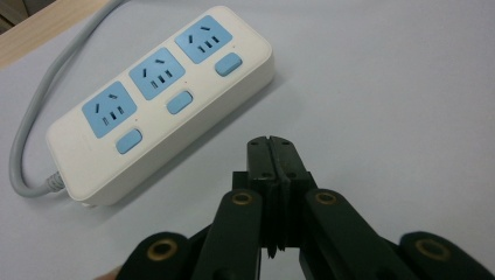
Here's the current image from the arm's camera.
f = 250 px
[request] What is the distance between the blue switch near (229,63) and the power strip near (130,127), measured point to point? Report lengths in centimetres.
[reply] 8.0 cm
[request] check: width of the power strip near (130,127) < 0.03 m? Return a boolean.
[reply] False
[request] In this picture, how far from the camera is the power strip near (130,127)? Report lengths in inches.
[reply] 6.7 in
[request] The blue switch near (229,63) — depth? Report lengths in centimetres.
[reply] 17.2 cm
